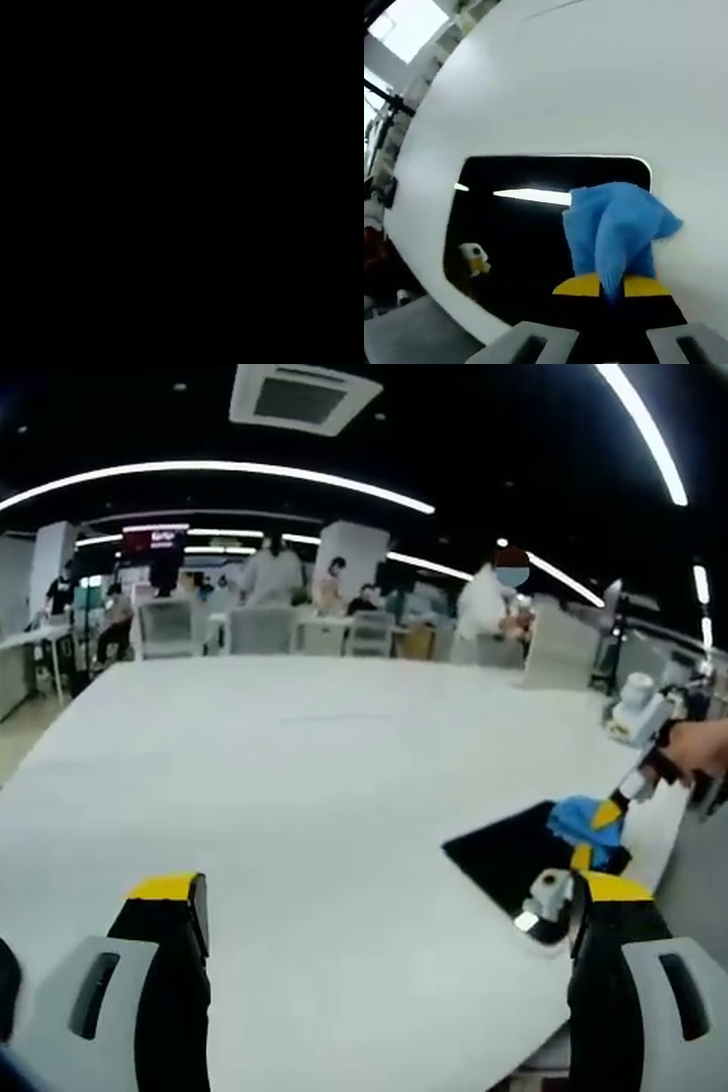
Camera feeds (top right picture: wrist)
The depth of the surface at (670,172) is 12.2cm.
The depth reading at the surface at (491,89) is 29.5cm.
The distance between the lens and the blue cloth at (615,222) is 9.8cm.
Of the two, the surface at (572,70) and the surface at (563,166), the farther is the surface at (572,70).
